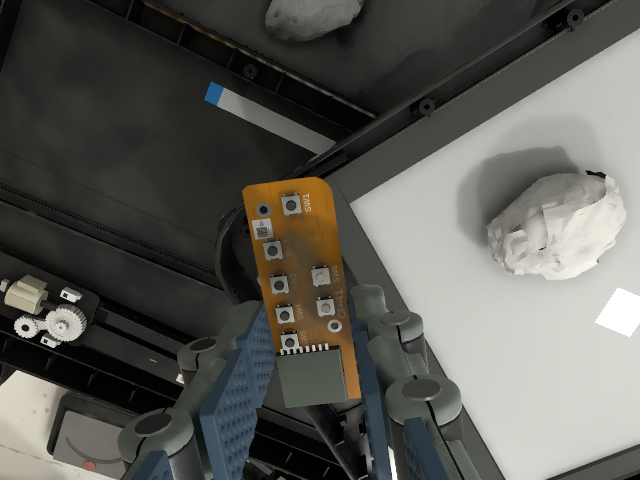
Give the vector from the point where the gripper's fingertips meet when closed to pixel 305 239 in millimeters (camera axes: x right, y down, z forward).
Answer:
(-1, -36, 7)

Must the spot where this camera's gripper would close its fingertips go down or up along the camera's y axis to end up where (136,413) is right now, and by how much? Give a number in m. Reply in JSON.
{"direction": "down", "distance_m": 0.095}

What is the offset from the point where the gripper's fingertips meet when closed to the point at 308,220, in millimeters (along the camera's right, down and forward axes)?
(0, -43, 6)

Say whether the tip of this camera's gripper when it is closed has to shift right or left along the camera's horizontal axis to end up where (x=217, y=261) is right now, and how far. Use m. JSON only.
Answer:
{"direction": "left", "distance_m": 0.042}

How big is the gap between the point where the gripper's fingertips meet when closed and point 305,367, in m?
0.024

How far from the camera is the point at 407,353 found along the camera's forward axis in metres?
0.139

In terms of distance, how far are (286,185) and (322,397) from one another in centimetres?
8.3

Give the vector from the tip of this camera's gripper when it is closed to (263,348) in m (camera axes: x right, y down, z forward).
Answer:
(-0.015, 0.001, 0.006)

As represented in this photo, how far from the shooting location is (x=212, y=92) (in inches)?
13.24

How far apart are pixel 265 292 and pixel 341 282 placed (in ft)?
0.090

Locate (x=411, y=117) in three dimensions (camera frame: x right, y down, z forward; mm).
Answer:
(40, -54, 221)

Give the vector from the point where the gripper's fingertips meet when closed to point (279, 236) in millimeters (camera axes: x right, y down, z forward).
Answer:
(-10, -37, 8)

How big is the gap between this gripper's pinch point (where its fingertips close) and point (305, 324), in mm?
18

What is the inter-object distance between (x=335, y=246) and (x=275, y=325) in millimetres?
38

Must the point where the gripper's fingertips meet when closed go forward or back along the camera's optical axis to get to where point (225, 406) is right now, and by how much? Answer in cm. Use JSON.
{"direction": "back", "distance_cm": 4.4}

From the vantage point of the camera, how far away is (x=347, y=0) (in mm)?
308

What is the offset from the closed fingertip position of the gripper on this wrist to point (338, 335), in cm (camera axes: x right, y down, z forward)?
(1.1, -0.1, 1.9)

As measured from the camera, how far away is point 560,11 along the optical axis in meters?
0.203

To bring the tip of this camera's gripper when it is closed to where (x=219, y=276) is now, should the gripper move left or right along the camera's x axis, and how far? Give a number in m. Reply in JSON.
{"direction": "left", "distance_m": 0.041}

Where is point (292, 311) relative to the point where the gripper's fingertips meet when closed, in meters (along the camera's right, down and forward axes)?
(-0.006, -0.010, 0.014)
